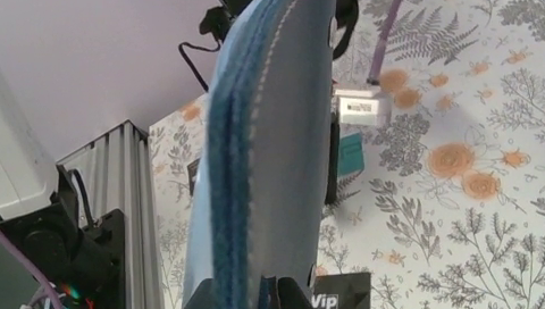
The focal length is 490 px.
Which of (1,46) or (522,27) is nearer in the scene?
(522,27)

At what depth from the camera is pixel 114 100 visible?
0.770 metres

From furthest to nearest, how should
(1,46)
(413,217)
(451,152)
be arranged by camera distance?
(1,46) > (451,152) > (413,217)

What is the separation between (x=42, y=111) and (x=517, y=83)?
0.661 meters

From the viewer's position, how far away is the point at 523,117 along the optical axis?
18.05 inches

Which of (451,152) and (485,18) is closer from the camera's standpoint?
(451,152)

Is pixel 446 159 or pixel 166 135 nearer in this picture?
pixel 446 159

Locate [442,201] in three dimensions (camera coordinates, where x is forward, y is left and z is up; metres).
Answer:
(0.439, -0.148, -0.041)

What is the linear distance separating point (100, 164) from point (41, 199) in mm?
313

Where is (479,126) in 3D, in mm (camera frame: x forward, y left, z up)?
(475, -197, 27)

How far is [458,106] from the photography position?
50.3cm

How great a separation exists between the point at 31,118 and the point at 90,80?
118mm

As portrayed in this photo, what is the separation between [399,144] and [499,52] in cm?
15.2

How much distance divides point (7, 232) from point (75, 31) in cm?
35.0

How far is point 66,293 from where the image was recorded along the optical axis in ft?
1.721

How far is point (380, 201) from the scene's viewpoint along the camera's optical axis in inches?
18.42

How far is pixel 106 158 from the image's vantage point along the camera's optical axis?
751 mm

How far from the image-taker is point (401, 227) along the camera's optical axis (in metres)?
0.440

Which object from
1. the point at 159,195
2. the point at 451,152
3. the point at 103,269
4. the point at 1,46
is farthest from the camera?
the point at 1,46

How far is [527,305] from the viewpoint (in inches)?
13.91

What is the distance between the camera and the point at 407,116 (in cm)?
52.6

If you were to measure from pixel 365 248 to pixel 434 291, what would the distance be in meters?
0.072

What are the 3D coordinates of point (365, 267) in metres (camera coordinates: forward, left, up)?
(0.429, -0.079, -0.097)
